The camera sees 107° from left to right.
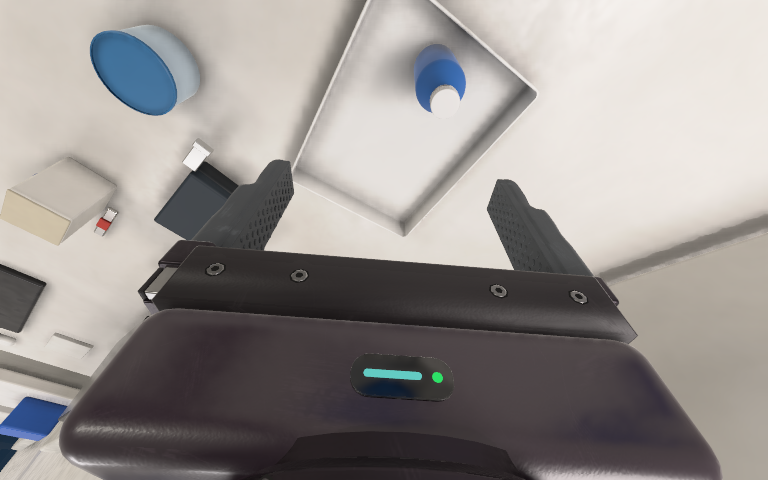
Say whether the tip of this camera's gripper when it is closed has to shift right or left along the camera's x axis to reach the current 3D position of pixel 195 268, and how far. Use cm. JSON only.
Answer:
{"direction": "left", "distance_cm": 5.1}

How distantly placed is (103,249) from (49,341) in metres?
0.775

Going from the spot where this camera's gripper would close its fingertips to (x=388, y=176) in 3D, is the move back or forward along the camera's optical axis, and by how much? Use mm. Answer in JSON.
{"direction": "forward", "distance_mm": 401}

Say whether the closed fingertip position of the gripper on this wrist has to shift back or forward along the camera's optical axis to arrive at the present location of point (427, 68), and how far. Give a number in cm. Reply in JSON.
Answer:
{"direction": "forward", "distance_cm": 17.9}

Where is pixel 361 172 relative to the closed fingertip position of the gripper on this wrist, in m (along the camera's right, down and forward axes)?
(-0.048, -0.100, 0.398)

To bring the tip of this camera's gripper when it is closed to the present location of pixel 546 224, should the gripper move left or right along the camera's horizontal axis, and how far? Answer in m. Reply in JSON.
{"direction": "right", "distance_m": 0.064}

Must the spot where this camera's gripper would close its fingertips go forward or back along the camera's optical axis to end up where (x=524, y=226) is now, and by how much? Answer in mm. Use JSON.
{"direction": "back", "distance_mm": 38}

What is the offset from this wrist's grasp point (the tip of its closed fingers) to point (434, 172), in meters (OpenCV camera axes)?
(0.091, -0.098, 0.389)

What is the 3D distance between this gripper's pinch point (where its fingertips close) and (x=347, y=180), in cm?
42.8

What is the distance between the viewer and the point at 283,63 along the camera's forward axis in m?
0.441

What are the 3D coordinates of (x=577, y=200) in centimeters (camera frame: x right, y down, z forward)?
(38.8, -7.9, 57.9)

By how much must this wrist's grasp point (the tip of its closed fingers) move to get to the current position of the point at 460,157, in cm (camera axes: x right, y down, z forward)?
(13.4, -12.0, 36.5)

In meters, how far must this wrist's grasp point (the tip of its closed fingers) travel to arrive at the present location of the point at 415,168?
0.404

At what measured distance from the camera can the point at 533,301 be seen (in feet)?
0.235

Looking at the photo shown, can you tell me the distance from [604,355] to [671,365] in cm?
70.9

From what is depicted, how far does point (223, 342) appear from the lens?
5.6 centimetres

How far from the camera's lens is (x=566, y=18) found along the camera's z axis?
0.387 m

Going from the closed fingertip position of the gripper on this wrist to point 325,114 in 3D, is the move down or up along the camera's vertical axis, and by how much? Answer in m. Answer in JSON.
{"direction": "up", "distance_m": 0.181}

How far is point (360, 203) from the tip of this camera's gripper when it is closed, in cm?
44.1

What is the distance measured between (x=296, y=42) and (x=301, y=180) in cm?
21.4
